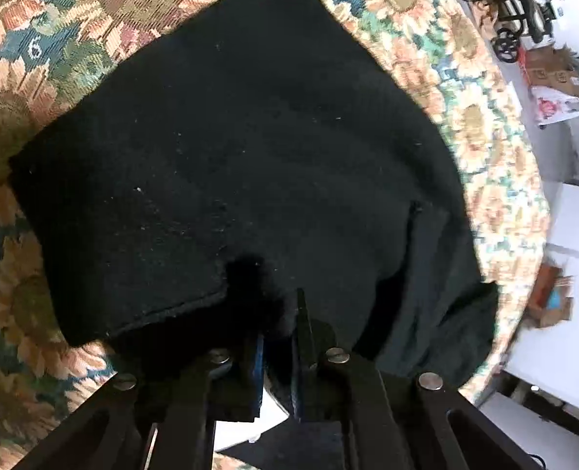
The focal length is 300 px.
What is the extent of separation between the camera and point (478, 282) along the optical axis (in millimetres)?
283

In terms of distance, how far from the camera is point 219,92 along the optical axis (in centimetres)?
12.3

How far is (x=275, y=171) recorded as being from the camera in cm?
13.8

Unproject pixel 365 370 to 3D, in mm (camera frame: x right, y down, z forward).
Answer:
(20, 35, 70)

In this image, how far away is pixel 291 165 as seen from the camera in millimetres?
142

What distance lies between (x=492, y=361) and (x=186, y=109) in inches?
24.15

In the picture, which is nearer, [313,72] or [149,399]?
[149,399]

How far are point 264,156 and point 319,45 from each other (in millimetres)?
70

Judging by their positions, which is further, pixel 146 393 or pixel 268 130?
pixel 268 130

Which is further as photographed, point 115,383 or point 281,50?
point 281,50

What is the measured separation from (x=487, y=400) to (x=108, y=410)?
4.02 meters

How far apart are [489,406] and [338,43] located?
396.1 centimetres

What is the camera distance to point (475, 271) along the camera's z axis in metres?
0.28

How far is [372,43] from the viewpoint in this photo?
0.511ft

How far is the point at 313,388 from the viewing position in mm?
70

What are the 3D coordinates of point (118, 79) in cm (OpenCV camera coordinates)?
(-7.0, -6.4, 9.7)

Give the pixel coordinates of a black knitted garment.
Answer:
(233, 159)

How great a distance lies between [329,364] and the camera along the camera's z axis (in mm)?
76
